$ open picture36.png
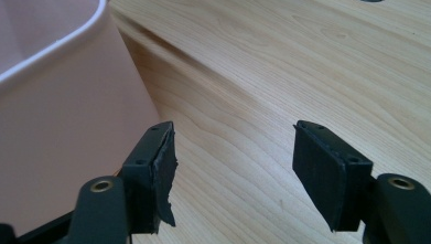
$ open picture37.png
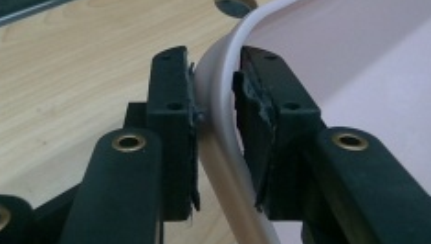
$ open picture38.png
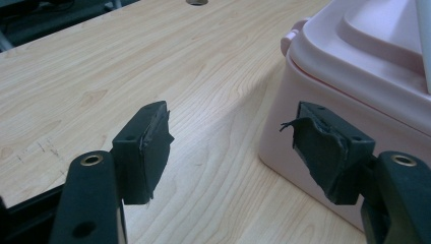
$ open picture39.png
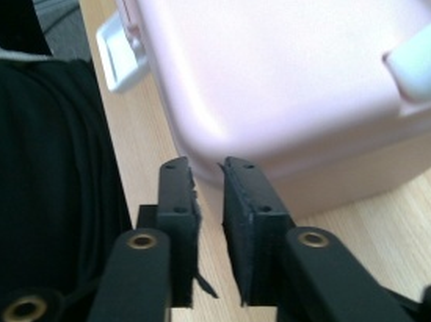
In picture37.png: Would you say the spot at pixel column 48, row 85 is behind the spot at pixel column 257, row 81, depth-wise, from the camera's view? yes
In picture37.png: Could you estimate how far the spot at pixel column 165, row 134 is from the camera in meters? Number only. 0.084
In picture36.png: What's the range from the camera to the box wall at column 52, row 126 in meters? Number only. 0.133
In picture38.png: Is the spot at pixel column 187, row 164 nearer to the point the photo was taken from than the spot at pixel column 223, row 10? yes
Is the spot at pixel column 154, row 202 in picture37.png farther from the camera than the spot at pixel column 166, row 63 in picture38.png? no
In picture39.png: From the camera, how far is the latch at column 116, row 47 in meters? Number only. 0.191
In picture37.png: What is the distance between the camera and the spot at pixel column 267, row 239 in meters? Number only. 0.107
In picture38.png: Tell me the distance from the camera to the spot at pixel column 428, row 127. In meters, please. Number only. 0.116
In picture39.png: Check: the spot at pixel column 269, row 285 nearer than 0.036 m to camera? no
